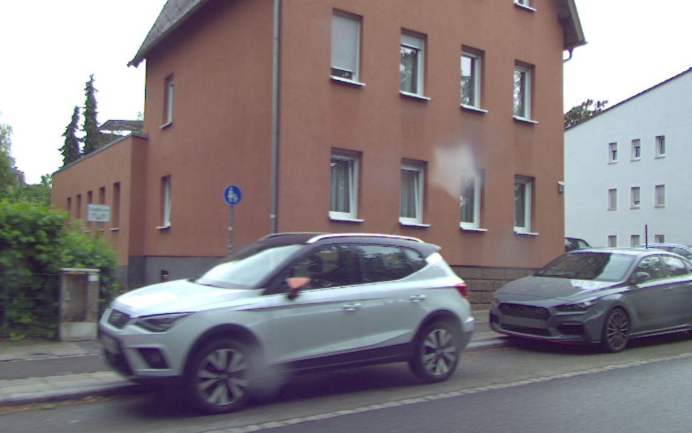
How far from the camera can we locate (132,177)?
19.5 m

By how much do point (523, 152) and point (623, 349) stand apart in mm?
9435

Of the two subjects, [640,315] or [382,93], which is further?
[382,93]

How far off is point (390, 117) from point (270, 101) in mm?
3209

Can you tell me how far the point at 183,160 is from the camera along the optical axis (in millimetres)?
16854

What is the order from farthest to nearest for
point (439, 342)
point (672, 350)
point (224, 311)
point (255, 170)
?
point (255, 170), point (672, 350), point (439, 342), point (224, 311)

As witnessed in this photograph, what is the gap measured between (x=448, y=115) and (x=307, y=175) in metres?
4.54

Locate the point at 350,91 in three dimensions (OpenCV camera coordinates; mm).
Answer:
(58, -2671, 14046)

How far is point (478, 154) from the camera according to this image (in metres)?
16.5

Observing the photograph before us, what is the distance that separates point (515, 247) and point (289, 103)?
25.4 feet

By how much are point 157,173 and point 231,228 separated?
215 inches

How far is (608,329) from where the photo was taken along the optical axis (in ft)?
30.5

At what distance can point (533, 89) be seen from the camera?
18.0 meters

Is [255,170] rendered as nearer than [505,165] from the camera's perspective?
Yes

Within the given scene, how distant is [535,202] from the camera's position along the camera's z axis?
17.8 metres

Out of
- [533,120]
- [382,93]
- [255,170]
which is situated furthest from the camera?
[533,120]

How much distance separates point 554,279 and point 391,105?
6.53m

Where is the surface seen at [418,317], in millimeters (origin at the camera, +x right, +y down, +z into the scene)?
(754, 1029, 6734)

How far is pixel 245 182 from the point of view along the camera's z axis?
1393 cm

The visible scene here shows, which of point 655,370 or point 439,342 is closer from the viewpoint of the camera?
point 439,342

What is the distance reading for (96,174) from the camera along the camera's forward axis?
22326 millimetres

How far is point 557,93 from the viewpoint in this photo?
18.6m

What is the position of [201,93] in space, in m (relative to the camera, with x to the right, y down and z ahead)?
(-3.80, -3.11, 16.02)
